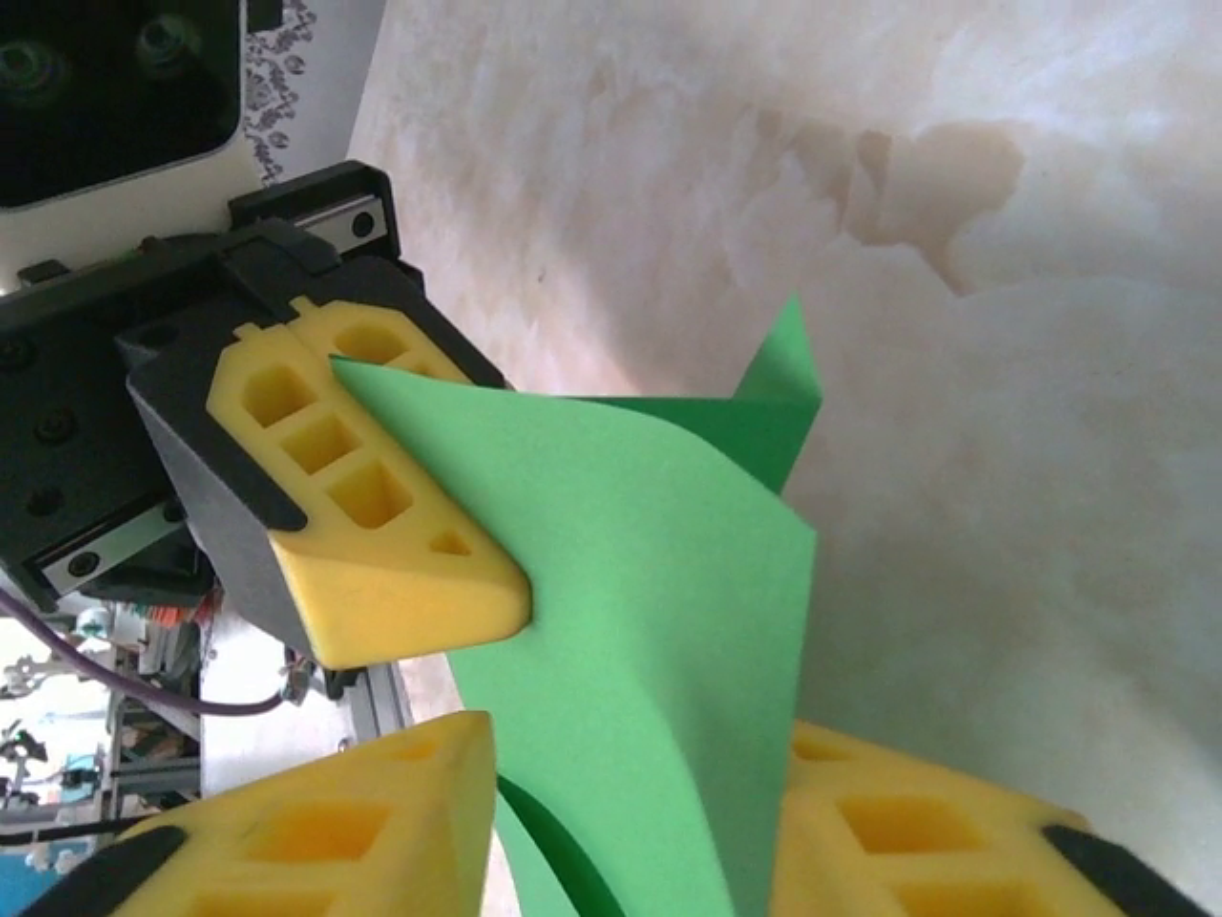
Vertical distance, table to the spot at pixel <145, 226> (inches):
5
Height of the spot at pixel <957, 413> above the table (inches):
0
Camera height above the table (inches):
5
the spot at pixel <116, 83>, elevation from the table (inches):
5
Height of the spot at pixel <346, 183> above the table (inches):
3
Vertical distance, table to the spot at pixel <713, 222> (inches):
0
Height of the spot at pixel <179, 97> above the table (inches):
5
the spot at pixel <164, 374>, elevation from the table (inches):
5
